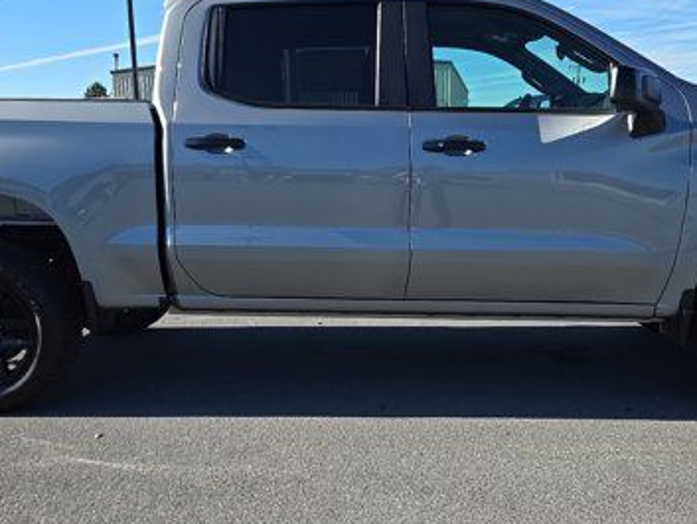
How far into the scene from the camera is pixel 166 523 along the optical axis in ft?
11.9

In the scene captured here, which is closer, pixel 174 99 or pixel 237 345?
pixel 174 99

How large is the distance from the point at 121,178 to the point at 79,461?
1.38 m

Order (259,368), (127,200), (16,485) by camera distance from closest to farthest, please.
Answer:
(16,485) → (127,200) → (259,368)

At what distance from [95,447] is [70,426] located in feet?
1.26

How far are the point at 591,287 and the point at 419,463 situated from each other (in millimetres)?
1288

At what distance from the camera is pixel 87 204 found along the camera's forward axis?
474cm

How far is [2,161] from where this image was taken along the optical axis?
4.72 metres

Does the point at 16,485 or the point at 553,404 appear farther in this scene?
the point at 553,404

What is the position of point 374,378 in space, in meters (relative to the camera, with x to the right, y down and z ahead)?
(0.15, 0.68, 5.54)

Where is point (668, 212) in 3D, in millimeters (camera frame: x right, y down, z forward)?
(1542, -237, 4592)

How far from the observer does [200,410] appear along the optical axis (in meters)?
4.99

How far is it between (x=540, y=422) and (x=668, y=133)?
1.53m

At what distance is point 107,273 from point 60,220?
1.15ft

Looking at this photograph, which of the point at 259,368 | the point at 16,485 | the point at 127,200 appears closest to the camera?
the point at 16,485

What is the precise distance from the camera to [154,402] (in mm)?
5154

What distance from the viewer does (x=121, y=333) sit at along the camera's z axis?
262 inches

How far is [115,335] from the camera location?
671 centimetres

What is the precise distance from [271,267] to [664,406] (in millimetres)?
2186

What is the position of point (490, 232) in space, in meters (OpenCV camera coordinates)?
(0.70, -0.14, 4.67)

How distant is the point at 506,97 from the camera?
475cm

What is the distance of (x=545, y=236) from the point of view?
4.65 metres
